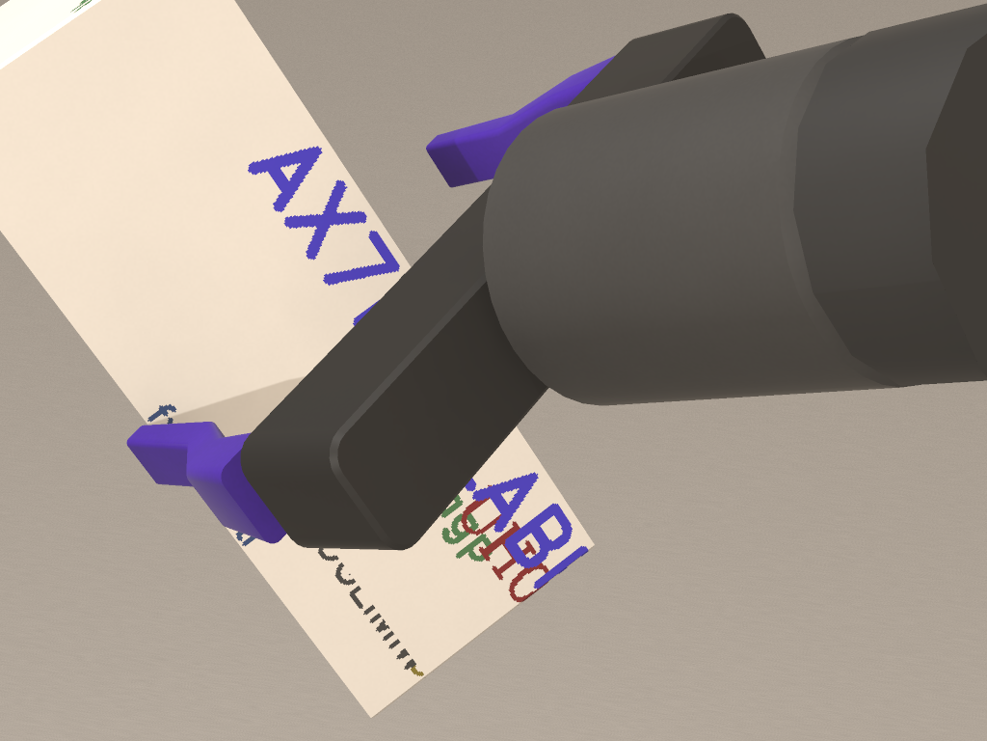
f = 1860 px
Of the spot at 369,319 and the spot at 842,370, the one farther from the camera is the spot at 369,319.
Along the depth axis, the spot at 17,131 lies beyond the spot at 840,281 by 95 mm.
Looking through the camera, the spot at 673,686 is about 1601 mm away.
The camera sees the spot at 800,396 at a depth of 1915 mm.
Between the spot at 842,370 and the spot at 840,281, the distance is 21 mm.
The camera depth at the spot at 704,404 is 1907 mm.
As the crow flies, the spot at 704,404 to the spot at 673,686 is 391 mm.
